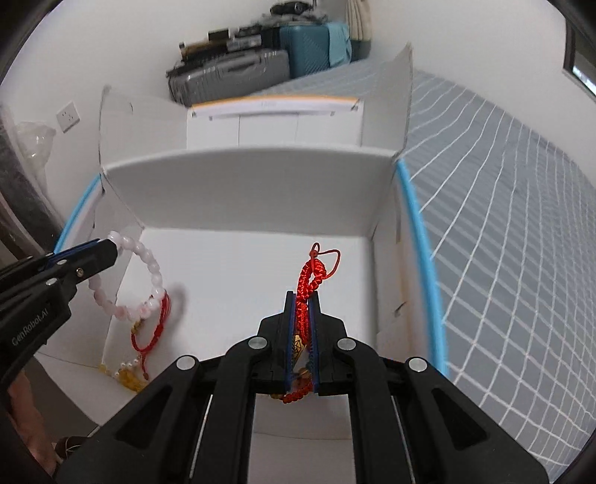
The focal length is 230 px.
Is the distance from the camera to the box floor @ (253, 283) greater than the distance to point (237, 166)? yes
closer one? point (393, 139) / point (126, 157)
Tell me briefly. Point (393, 139), it seems.
How far away from the viewer does point (224, 54) sit? Tell me briefly. Somewhere near 0.607 m.
Depth reading at point (340, 283)? Tell me briefly. Somewhere near 0.236 m.
Camera distance of point (243, 398)? Tell me briefly. About 0.053 m.
Is the gap between the camera and point (326, 280) smaller than 0.1 m? no
Distance, point (126, 157) to the box floor @ (253, 283)? Tell me briefly. The distance is about 0.251 m.
